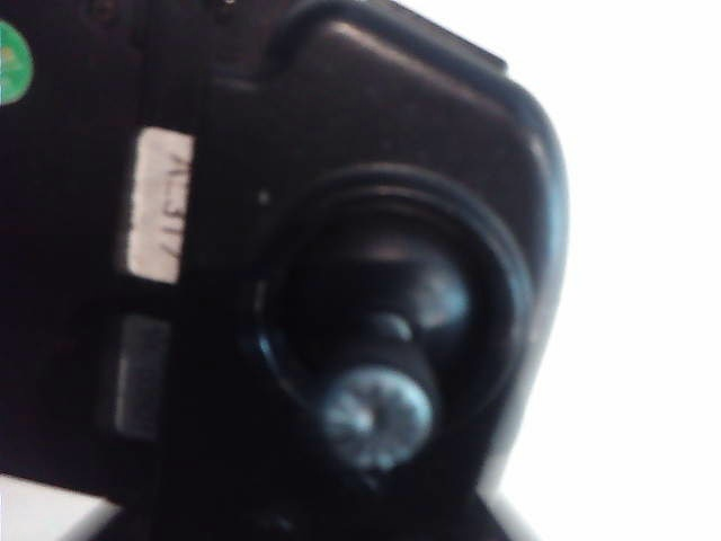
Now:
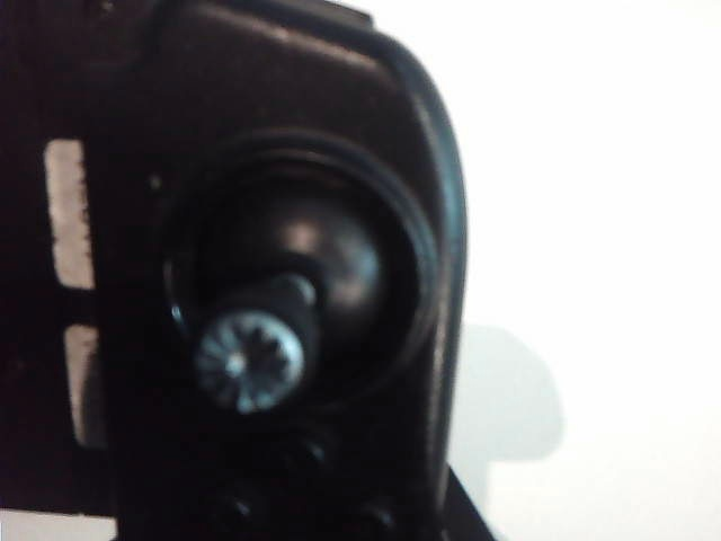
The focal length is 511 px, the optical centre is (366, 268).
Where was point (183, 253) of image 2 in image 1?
[273, 270]
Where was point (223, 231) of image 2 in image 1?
[318, 254]
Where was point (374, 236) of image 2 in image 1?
[471, 279]
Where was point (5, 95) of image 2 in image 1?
[97, 76]
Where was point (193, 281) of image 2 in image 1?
[277, 298]
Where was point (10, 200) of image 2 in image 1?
[84, 184]
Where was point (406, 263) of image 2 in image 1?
[498, 310]
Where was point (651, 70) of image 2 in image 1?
out of view
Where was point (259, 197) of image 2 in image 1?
[363, 226]
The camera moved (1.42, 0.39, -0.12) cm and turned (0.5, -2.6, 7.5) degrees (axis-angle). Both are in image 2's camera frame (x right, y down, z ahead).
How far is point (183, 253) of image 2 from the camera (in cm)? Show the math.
In image 1: (273, 270)
Lens distortion: small
Corrected for the turn = (273, 270) rotated by (-0.5, 2.6, -7.5) degrees = (298, 285)
Disparity in x = 298 - 183 = 115 px
Pixels from centre = 298 - 366 = -68 px
Depth = (focal length * move right - pixels from centre * move ahead) / disparity = (511 * 1.42 - (-68) * (-0.12)) / 115 = (725.62 - 8.16) / 115 = 717.46 / 115 = 6.2 cm
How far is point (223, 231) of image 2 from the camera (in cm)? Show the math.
In image 1: (318, 254)
Lens distortion: small
Corrected for the turn = (318, 254) rotated by (-0.5, 2.6, -7.5) degrees = (340, 263)
Disparity in x = 340 - 223 = 117 px
Pixels from centre = 340 - 366 = -26 px
Depth = (focal length * move right - pixels from centre * move ahead) / disparity = (511 * 1.42 - (-26) * (-0.12)) / 117 = (725.62 - 3.12) / 117 = 722.5 / 117 = 6.2 cm
